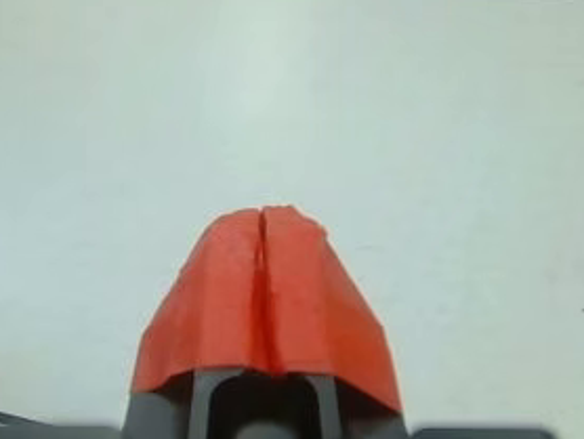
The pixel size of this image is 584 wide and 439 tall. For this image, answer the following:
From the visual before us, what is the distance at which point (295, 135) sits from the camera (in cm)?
37.9

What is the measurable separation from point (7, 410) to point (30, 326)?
44mm

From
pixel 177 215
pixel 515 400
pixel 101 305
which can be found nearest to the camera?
pixel 515 400

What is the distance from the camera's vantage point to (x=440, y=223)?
11.68 inches

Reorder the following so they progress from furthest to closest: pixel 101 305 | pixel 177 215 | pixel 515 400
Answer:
pixel 177 215 > pixel 101 305 > pixel 515 400

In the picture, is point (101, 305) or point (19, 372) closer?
point (19, 372)

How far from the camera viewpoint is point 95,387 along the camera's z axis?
21.9 cm

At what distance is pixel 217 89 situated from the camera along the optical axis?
44.1 centimetres

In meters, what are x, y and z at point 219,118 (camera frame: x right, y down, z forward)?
(-0.046, -0.063, 0.400)

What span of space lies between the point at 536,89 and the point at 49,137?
309 millimetres

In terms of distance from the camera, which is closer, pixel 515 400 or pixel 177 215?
pixel 515 400

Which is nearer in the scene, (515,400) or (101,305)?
(515,400)

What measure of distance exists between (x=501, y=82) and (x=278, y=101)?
5.71 inches

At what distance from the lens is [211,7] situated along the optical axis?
0.602m

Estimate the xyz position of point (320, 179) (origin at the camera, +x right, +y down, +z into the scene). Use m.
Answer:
(0.015, -0.020, 0.334)

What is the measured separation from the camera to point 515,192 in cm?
31.6

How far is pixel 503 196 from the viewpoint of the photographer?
0.314m

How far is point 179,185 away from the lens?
0.335 m

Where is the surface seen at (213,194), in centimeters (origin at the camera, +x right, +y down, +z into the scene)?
(-4.1, -1.3, 32.7)

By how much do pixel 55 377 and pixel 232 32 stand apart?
38.1cm

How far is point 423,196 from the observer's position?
12.50 inches

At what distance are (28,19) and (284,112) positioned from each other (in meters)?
0.334

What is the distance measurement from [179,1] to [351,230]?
16.25 inches
